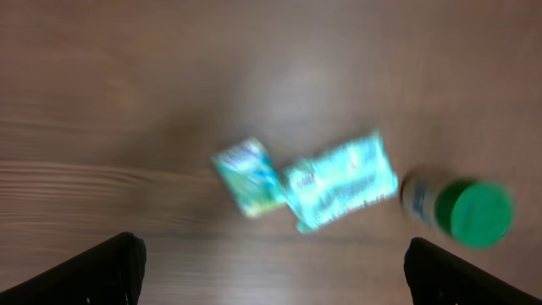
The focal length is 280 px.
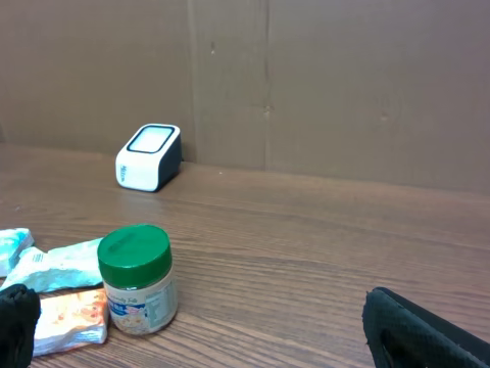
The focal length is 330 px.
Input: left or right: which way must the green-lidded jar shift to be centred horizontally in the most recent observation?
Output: right
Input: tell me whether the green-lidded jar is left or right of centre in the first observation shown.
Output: right
